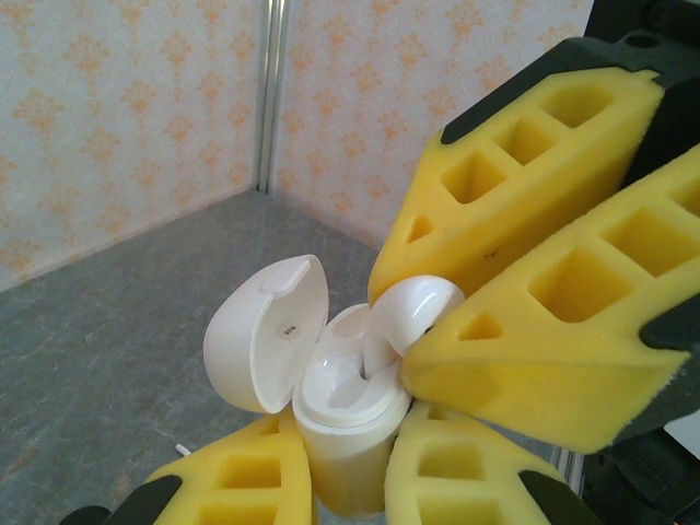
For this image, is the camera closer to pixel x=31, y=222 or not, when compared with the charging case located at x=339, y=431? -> No
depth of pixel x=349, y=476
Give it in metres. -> I'd say 0.077m.
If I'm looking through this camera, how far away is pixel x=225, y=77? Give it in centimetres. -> 76.8cm from the camera.
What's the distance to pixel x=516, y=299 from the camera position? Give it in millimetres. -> About 65mm.
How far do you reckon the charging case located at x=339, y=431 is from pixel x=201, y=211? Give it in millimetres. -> I get 816mm.
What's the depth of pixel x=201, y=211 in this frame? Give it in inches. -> About 32.6in.
